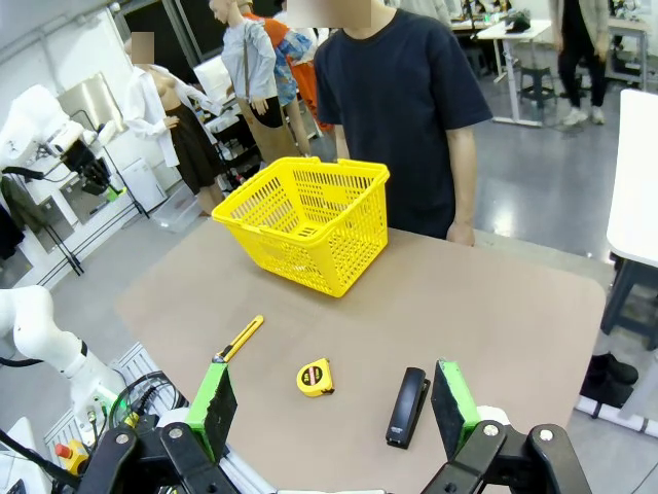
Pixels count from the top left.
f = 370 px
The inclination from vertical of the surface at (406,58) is 18 degrees.
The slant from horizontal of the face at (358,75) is 81 degrees.
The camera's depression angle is 36 degrees.
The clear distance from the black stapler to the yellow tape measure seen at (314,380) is 0.124 m.
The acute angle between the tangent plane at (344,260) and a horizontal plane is 82 degrees.
